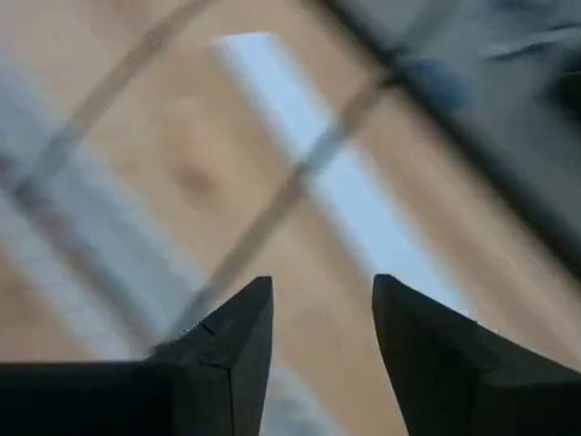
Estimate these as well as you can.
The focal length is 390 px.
Estimate the real-world distance between the point at (266, 219) and the point at (427, 195).
A) 14cm
B) 30cm
A)
The point at (242, 161) to the point at (305, 53), how far?
A) 15cm
B) 50cm
C) 8cm
D) 27cm
A)
Judging from the image, how far is the point at (179, 93) from the point at (222, 136)?
A) 7cm
B) 5cm
B)
Which is closest to the camera between the point at (242, 161) and the point at (183, 236)?
A) the point at (242, 161)
B) the point at (183, 236)
B)
Give me the range from the camera to the point at (179, 93).
A) 136cm
B) 30cm
C) 14cm
D) 63cm
B)
